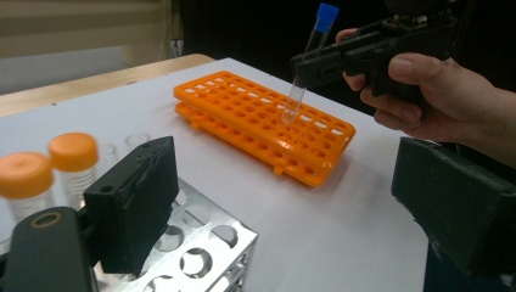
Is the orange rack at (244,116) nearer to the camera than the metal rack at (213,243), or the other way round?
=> metal rack
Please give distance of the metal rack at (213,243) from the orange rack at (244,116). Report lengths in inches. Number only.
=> 8.4
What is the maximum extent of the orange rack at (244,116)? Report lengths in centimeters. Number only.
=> 24.3
